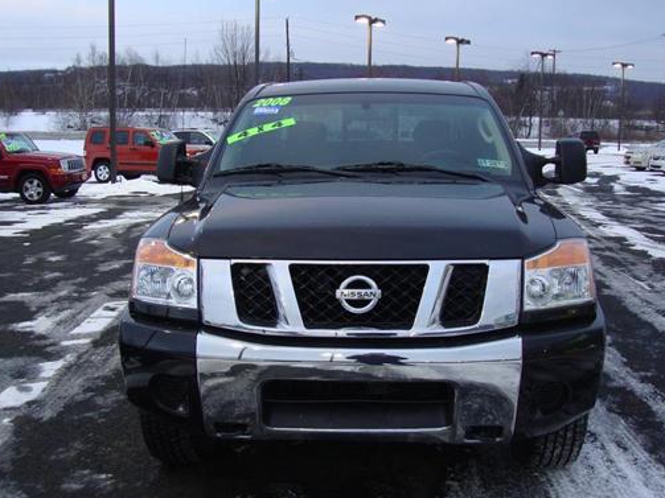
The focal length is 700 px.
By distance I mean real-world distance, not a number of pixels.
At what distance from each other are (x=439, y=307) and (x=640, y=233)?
1033 cm

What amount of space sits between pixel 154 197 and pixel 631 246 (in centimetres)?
1270

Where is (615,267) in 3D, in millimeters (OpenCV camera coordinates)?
(3414, 223, 8463)

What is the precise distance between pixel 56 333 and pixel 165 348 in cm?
328

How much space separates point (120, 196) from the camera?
19089 millimetres

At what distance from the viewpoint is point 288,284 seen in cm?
260

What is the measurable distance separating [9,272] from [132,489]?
5.86m

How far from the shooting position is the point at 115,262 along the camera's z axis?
882cm

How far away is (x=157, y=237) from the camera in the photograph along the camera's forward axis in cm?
296

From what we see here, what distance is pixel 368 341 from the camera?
2.57m

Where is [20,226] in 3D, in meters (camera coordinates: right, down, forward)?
(-5.45, -0.39, 12.37)

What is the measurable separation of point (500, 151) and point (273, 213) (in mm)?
1598

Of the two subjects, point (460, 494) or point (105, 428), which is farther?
point (105, 428)

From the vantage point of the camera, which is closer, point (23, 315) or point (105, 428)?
point (105, 428)

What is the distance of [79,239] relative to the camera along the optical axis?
10.8m

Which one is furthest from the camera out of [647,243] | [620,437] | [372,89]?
[647,243]

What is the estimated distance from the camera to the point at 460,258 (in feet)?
8.47

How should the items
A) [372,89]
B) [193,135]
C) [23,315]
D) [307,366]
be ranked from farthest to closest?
[193,135] > [23,315] > [372,89] > [307,366]

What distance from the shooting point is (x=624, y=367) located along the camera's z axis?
4.73 m

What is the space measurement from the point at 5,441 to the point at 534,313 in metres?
2.66

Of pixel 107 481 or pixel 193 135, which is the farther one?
pixel 193 135

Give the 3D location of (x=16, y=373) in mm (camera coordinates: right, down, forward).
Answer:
(-2057, 809, 4601)

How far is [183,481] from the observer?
3141 millimetres
